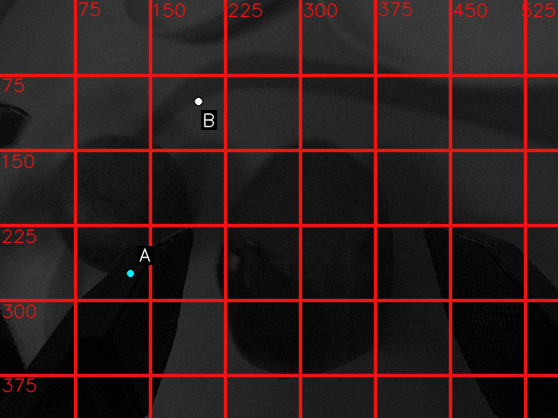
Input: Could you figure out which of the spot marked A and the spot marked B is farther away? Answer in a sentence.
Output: The spot marked B is the farther one.
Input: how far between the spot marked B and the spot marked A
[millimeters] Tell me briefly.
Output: Around 168 millimeters, point to point.
